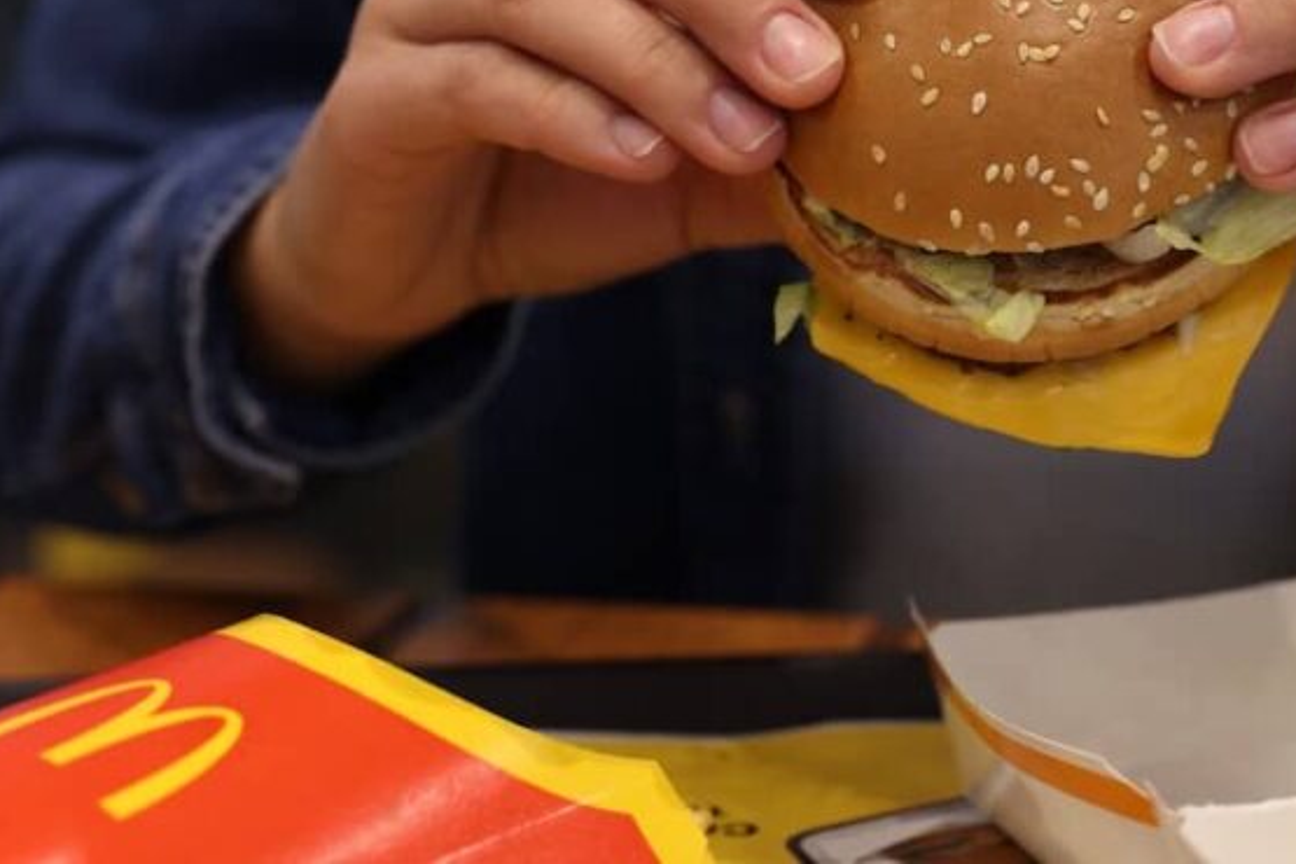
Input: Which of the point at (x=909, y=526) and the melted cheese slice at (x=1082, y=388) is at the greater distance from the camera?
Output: The point at (x=909, y=526) is further away.
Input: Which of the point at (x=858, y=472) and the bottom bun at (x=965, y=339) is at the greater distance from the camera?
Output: The point at (x=858, y=472) is further away.
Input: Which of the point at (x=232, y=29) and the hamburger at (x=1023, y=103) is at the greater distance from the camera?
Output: The point at (x=232, y=29) is further away.
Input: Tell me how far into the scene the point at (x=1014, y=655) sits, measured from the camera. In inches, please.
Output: Around 23.8 inches.
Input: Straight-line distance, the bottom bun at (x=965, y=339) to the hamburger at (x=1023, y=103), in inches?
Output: Just about 1.8 inches.
